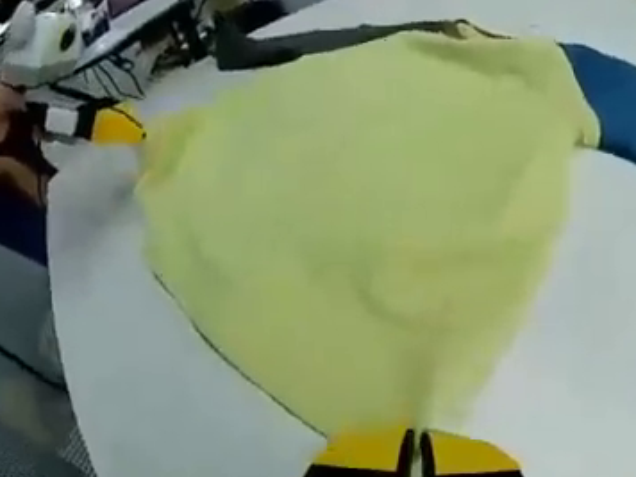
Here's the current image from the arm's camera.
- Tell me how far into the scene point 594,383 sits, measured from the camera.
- 0.116 meters
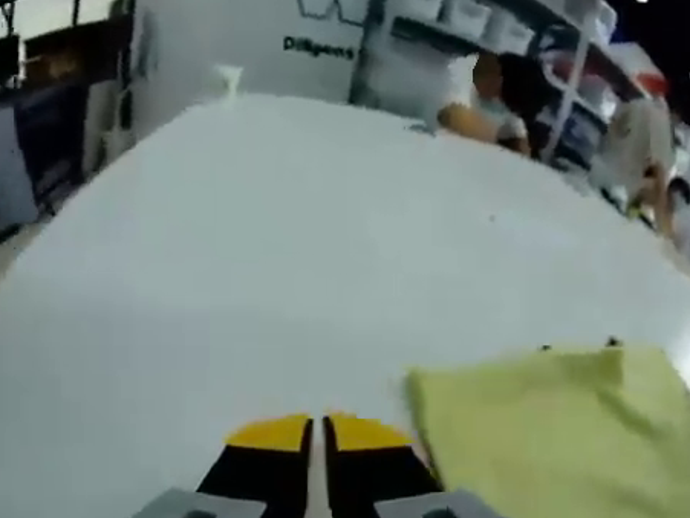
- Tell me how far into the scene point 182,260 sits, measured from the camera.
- 0.203 meters
